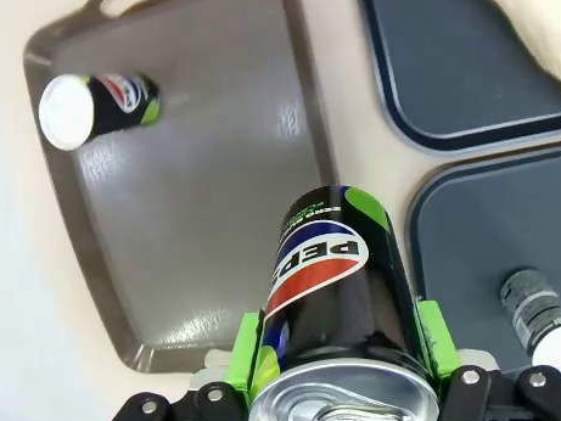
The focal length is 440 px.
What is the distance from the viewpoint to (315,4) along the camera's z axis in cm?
35.1

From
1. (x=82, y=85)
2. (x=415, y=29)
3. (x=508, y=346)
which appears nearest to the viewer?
(x=82, y=85)

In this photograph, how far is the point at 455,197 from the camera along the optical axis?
15.10 inches

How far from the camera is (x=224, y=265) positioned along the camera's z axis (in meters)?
0.440

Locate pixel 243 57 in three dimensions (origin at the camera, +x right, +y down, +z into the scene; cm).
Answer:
(-3.4, -13.5, 37.3)

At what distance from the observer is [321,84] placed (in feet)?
1.222

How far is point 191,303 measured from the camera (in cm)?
46.0

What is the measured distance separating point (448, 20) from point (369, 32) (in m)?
0.071

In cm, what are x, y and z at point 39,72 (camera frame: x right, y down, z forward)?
(-24.9, -14.0, 39.1)

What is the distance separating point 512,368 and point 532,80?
1.042ft

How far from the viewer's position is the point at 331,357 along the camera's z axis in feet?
0.309

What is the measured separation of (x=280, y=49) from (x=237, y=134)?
8.6 cm

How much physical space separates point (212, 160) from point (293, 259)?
11.19 inches

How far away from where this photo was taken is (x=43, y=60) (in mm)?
390

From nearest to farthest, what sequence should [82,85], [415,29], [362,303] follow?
[362,303], [82,85], [415,29]

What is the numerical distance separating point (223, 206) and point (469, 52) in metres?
0.267

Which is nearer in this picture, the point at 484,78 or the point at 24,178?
the point at 484,78

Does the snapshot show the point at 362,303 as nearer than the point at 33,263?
Yes

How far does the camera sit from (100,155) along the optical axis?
1.385 ft

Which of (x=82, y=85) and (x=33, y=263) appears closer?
(x=82, y=85)

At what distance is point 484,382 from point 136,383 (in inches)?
20.63

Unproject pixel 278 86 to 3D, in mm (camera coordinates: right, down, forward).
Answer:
(-3, -109, 377)

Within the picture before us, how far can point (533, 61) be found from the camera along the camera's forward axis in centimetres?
33.4
